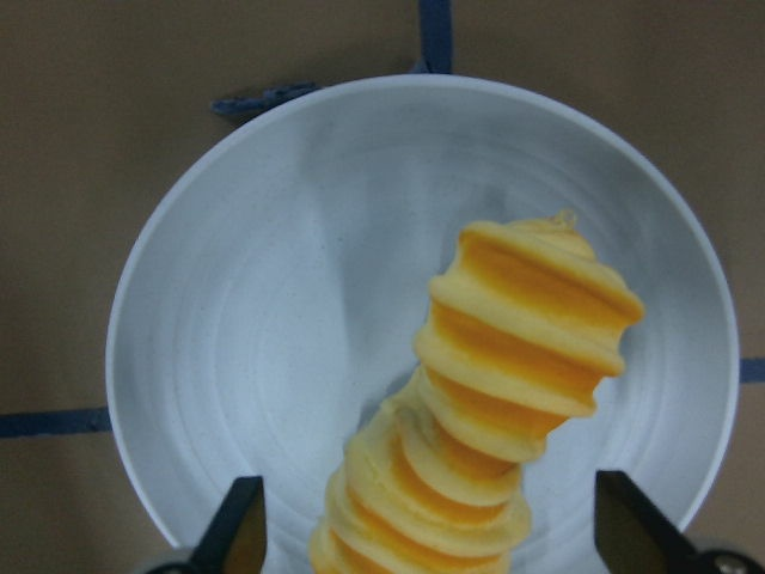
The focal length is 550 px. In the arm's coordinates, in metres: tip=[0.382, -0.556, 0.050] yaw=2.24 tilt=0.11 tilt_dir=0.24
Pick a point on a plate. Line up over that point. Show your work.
Plate: at (269, 310)
Where the gripper would land: (427, 491)
Offset right in the picture ≈ -0.053 m
Offset up in the picture ≈ 0.044 m
Picture right, in the arm's axes = (cos(yaw), sin(yaw)) = (cos(2.24), sin(2.24)) = (-0.620, 0.784)
Picture up, in the arm's axes = (-sin(yaw), cos(yaw)) = (-0.784, -0.620)
Move = offset right * picture right + offset up * picture up = -0.053 * (-0.620, 0.784) + 0.044 * (-0.784, -0.620) = (-0.002, -0.069) m
Target = tip + move = (0.382, -0.556) + (-0.002, -0.069) = (0.380, -0.625) m
Length of the move = sqrt((-0.002)^2 + (-0.069)^2) = 0.069 m
Already lined up (within 0.02 m)? 0.069 >= 0.02, so no
